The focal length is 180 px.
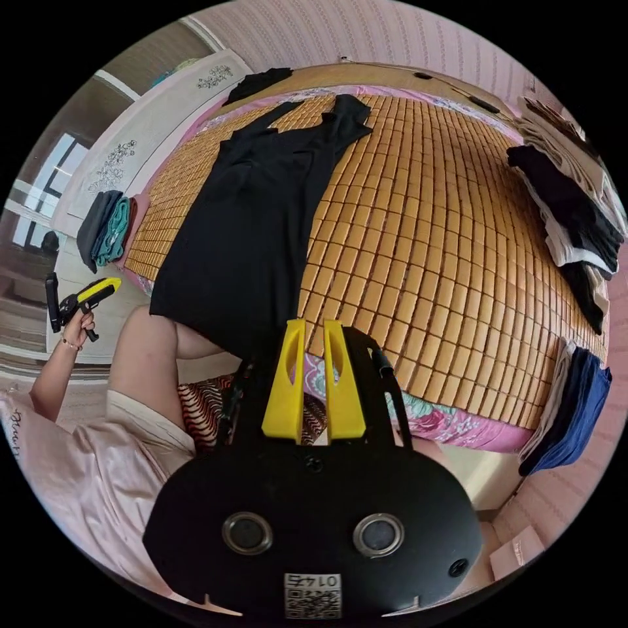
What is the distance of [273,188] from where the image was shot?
0.300 metres

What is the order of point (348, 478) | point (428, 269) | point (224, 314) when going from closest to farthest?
point (348, 478)
point (428, 269)
point (224, 314)

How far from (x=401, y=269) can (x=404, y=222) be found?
0.264 feet

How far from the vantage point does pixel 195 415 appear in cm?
32.6

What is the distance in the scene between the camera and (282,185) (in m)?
0.296

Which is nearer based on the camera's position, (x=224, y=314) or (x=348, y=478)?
(x=348, y=478)

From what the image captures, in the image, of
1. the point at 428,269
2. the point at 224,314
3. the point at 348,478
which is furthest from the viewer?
the point at 224,314

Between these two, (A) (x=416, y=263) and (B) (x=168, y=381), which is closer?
(A) (x=416, y=263)

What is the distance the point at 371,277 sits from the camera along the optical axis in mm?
247

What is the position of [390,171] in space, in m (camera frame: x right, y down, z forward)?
(0.137, -0.273, 0.255)

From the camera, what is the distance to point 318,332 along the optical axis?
25.8 cm

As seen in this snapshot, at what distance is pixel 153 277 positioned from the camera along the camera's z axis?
0.397m

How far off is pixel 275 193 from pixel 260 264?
150 millimetres

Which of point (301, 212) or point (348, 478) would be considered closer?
point (348, 478)

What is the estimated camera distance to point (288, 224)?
0.932ft

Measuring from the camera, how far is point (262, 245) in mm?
295

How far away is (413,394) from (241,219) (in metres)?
0.417

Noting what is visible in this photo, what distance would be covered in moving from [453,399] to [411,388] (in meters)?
0.066

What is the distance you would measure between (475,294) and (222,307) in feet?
1.350

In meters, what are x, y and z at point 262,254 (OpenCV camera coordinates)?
(-0.090, -0.112, 0.293)

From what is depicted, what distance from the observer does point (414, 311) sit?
0.743ft

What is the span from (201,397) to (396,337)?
42.6 cm

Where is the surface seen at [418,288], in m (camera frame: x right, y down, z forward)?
(0.140, -0.043, 0.227)
